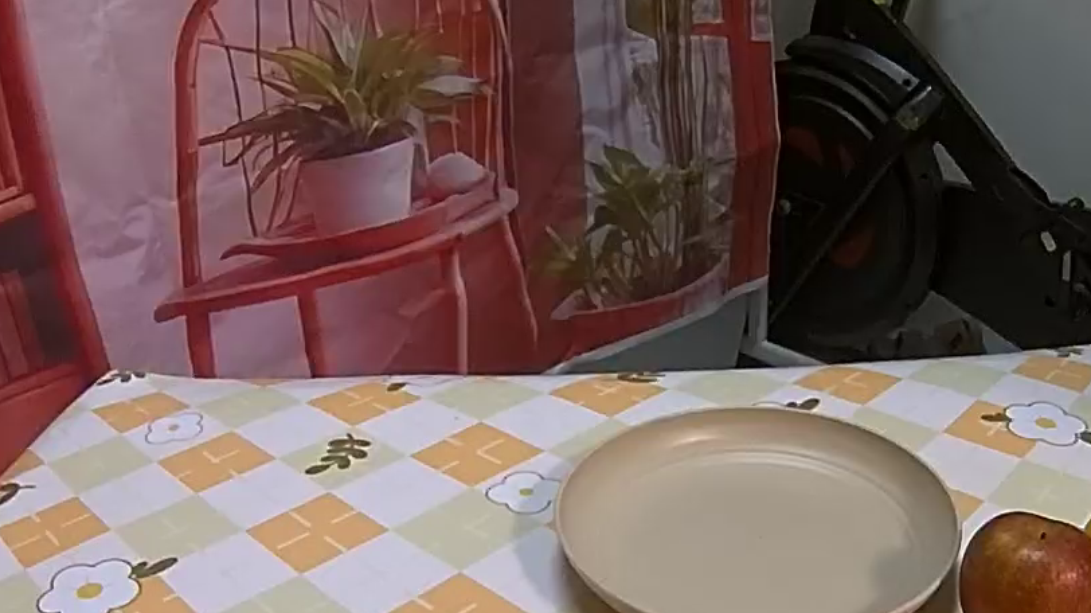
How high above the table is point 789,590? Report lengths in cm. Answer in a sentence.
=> Its height is 0.0 cm.
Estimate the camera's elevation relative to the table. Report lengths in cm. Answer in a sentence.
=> It's 29.8 cm up.
